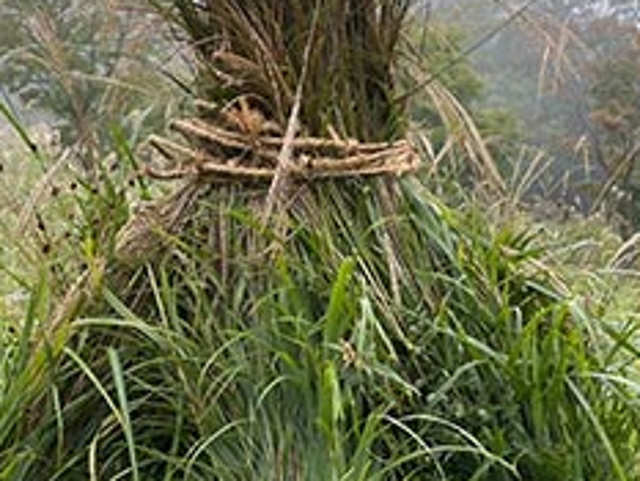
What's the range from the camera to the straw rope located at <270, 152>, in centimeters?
Roughly 224.7cm.

